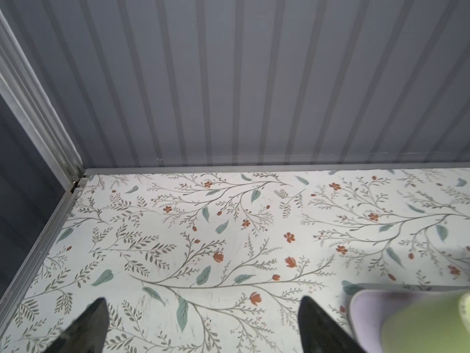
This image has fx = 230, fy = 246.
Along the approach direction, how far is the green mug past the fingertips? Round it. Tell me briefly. Looks like 5 cm.
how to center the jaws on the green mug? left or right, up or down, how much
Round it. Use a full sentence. Move the gripper 21 cm to the right and 10 cm down.
